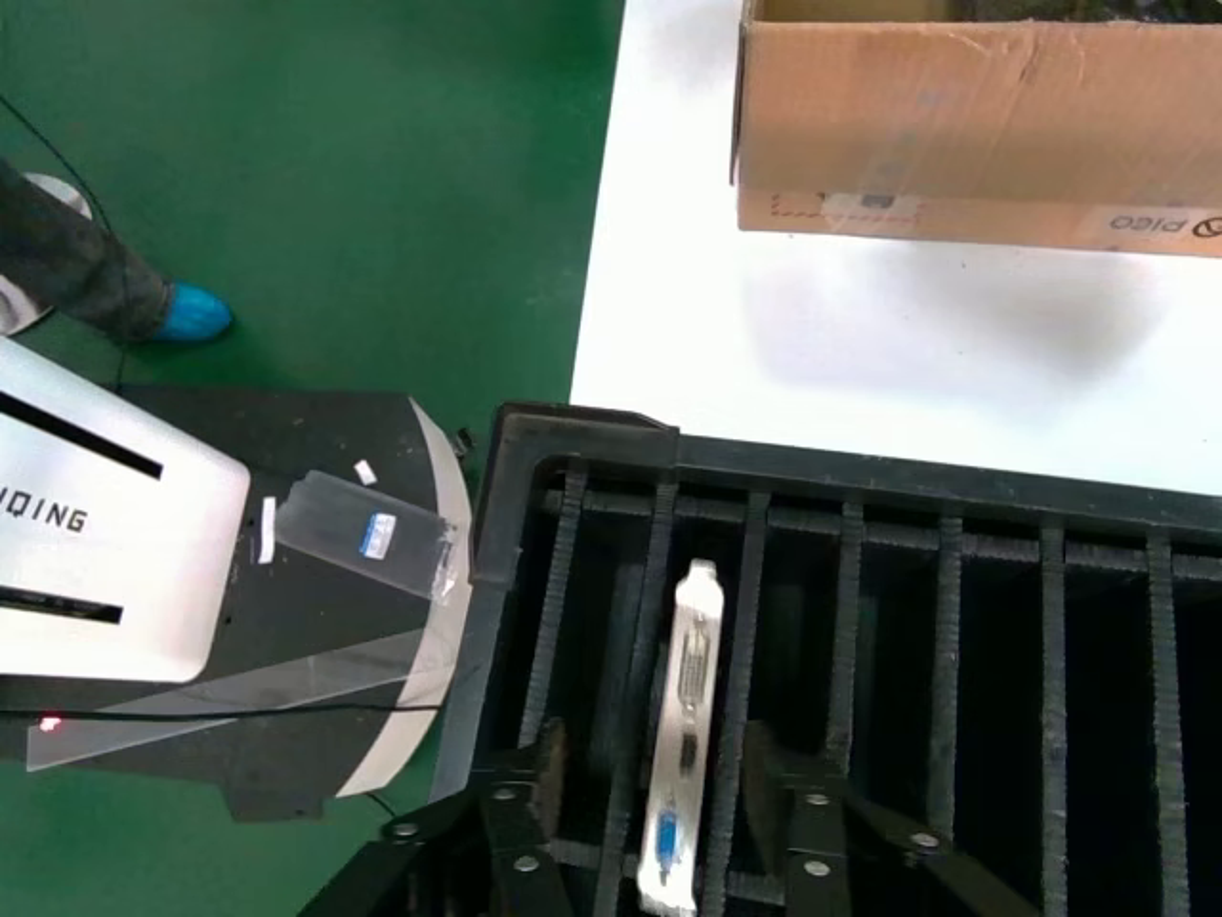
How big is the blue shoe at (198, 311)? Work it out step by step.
Physical span ≈ 9.8 cm
Opposite edges: (187, 343), (206, 291)
Apparent span = √((206 − 187)² + (343 − 291)²) = 55 px
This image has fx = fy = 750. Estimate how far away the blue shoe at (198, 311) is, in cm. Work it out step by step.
Depth = focal length × physical span / apparent span = 750 × 9.8 / 55 = 133.6 cm
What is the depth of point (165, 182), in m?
1.48
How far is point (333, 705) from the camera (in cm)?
88.2
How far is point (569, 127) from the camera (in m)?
1.39
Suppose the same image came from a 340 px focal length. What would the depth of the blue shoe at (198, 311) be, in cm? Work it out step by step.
Depth = focal length × physical span / apparent span = 340 × 9.8 / 55 = 60.6 cm
